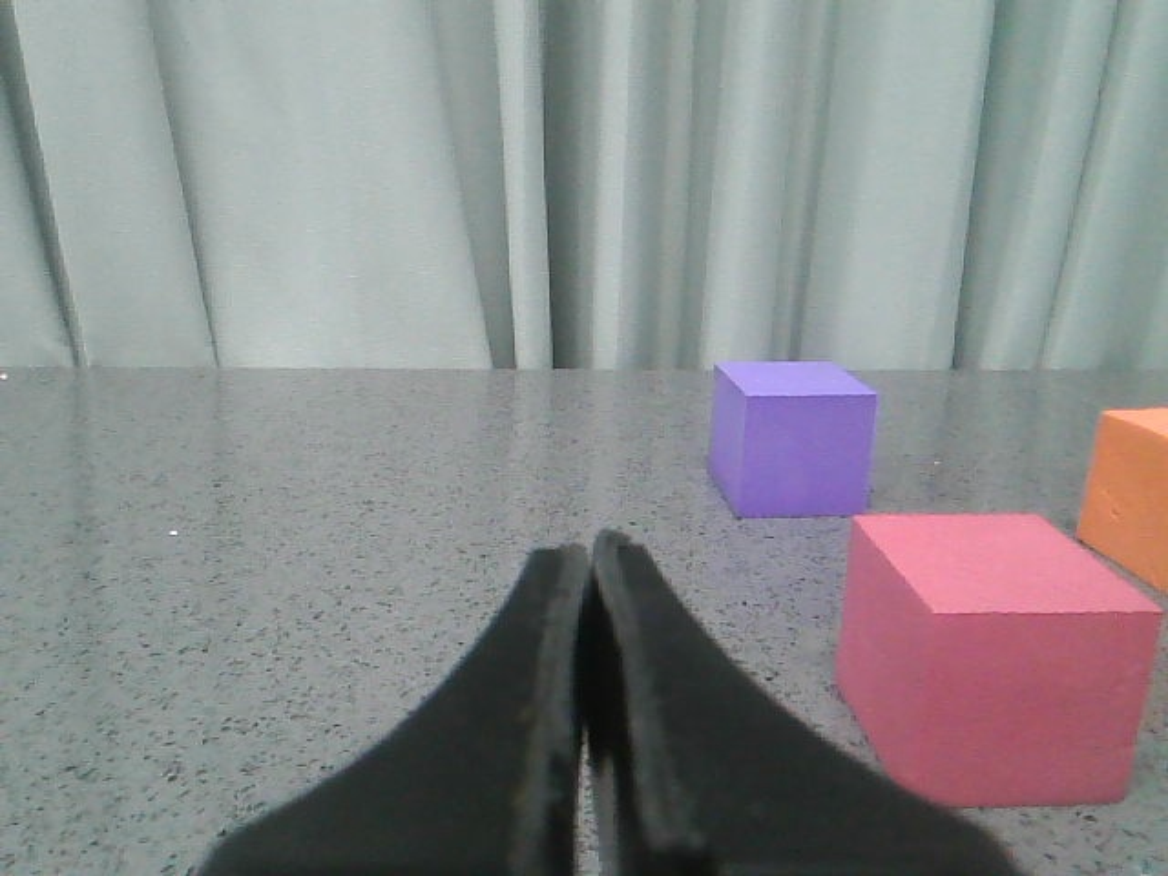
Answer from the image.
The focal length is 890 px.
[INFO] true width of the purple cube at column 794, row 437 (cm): 8
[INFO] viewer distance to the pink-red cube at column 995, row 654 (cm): 23
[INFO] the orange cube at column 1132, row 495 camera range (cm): 37
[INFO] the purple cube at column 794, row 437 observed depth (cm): 41
